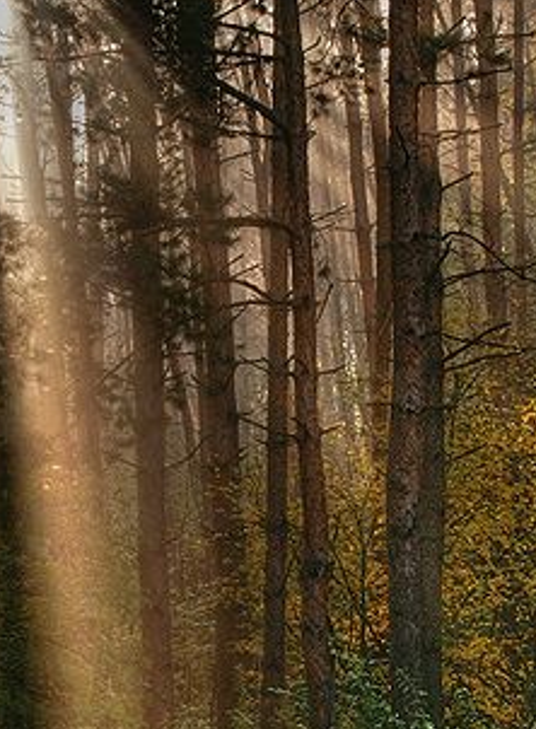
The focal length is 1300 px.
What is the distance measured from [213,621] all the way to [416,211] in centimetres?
650

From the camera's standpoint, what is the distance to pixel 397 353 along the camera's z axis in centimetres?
1216

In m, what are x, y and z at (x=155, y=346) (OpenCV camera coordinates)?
(-1.21, -0.19, 14.01)

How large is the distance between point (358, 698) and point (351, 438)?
7.62m

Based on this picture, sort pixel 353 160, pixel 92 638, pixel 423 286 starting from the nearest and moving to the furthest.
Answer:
1. pixel 423 286
2. pixel 92 638
3. pixel 353 160

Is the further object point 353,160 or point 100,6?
point 353,160

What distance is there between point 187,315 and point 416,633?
373 centimetres

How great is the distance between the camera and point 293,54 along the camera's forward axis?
12.3 m

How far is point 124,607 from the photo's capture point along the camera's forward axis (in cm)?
1700

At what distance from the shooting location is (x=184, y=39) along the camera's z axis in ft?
40.2

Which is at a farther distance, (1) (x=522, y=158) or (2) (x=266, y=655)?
(1) (x=522, y=158)

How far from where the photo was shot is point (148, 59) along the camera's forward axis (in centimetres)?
1306

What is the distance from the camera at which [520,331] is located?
21.1 m

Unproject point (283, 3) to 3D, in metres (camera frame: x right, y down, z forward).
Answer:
(0.13, -3.29, 12.31)

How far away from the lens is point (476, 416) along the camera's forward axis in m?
16.2

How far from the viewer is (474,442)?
15.9 metres

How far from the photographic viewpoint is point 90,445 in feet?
71.6

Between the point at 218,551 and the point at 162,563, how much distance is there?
3.40 ft

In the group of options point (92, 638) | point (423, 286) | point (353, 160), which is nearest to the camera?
point (423, 286)

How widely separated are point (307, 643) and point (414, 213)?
13.4 ft

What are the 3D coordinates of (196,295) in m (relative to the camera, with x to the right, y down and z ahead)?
(-0.71, -0.67, 12.91)

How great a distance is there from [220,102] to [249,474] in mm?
5831

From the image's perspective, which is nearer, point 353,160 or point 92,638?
point 92,638
